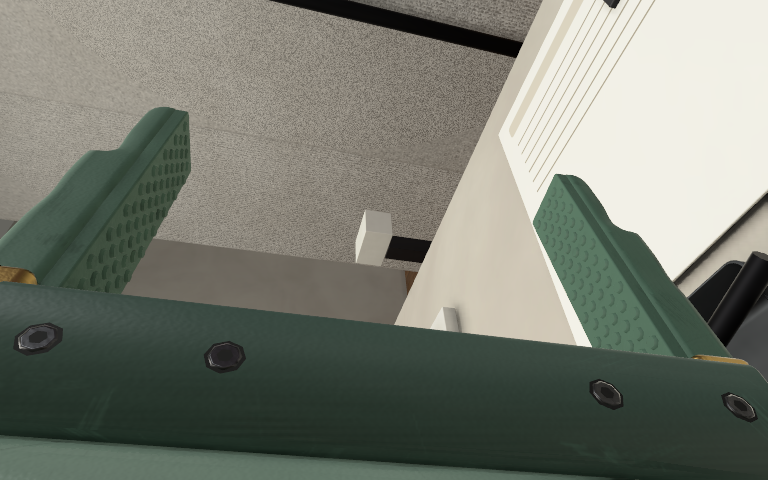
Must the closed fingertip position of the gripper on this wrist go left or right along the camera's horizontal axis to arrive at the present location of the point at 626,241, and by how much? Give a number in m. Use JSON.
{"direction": "right", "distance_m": 0.065}

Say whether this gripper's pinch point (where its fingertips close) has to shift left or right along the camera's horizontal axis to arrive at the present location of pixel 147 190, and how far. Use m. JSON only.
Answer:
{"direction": "left", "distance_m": 0.052}

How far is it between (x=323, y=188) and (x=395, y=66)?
0.732 m

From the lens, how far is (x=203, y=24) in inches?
66.21

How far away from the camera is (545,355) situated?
7.0 centimetres

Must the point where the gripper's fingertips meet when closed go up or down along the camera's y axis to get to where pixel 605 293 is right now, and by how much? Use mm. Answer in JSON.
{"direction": "down", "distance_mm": 34}

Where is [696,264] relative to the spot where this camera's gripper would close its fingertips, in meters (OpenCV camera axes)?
(0.245, 0.040, 0.226)

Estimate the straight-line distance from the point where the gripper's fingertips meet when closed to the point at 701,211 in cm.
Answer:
32.7

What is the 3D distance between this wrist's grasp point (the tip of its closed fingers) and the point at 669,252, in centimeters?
33.8

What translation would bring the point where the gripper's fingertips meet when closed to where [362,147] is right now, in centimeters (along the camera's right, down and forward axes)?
(-9.0, -37.5, 193.0)

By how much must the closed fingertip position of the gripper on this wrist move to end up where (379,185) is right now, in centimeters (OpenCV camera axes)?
(-1.9, -24.1, 218.9)

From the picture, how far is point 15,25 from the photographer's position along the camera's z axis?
1.654 metres

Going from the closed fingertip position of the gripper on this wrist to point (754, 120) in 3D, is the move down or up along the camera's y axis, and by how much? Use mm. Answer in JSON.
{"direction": "up", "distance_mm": 62}

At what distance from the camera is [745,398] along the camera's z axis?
0.071 metres

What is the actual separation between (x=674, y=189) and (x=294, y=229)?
2.240 metres

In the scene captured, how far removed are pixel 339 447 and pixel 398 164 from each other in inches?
88.02

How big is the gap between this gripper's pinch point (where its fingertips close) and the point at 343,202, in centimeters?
227.1

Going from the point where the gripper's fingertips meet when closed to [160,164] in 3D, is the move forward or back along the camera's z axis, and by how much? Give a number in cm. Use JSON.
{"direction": "back", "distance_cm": 3.2}

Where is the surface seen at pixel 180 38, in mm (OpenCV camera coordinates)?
(-717, -710, 1712)

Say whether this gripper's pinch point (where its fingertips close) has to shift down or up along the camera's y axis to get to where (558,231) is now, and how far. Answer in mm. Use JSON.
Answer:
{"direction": "down", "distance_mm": 19}
